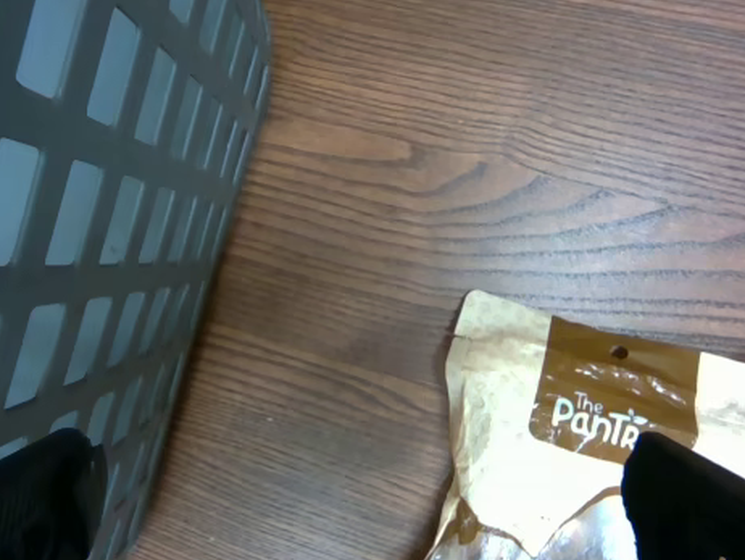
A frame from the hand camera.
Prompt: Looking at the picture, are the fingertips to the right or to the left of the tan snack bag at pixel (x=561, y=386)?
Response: left

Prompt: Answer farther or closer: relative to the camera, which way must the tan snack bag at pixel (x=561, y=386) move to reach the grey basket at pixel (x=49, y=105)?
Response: closer

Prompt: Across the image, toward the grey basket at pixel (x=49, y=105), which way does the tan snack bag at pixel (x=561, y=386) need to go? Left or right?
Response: left

